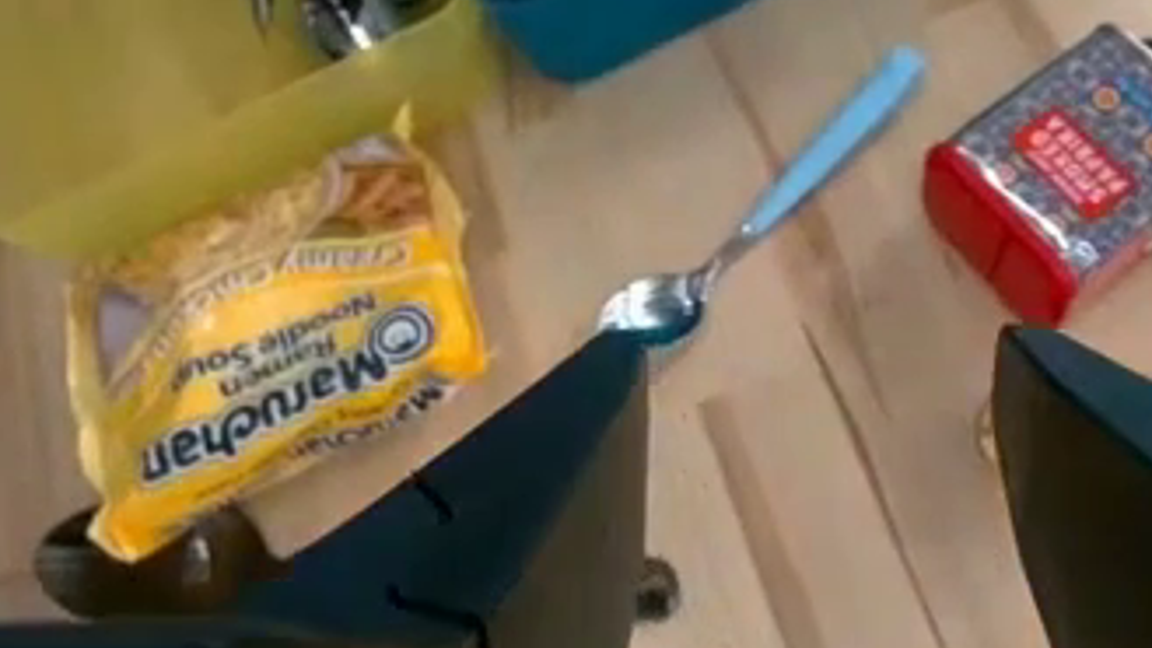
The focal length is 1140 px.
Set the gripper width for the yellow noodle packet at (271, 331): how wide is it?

13.5 centimeters

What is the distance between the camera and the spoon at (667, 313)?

38.5 centimeters

